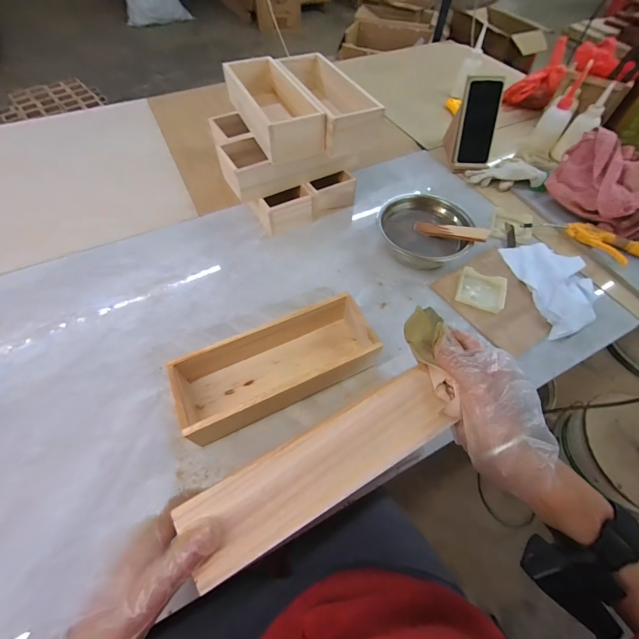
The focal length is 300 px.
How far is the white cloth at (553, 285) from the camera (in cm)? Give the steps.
Edges: (526, 244), (577, 332)
True size parallel to the image plane ≈ 17.6 cm
Size in the image = √((577 − 526)² + (332 − 244)²) = 102 px
Distance = focal length × true size / size in the image = 300 × 17.6 / 102 = 51.8 cm
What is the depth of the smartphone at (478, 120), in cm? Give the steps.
Edges: (486, 77), (469, 164)
True size parallel to the image plane ≈ 20.7 cm
Size in the image = √((486 − 469)² + (164 − 77)²) = 89 px
Distance = focal length × true size / size in the image = 300 × 20.7 / 89 = 69.8 cm
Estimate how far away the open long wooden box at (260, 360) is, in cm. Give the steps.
Edges: (176, 411), (367, 324)
True size parallel to the image plane ≈ 29.5 cm
Size in the image = √((367 − 176)² + (411 − 324)²) = 210 px
Distance = focal length × true size / size in the image = 300 × 29.5 / 210 = 42.1 cm
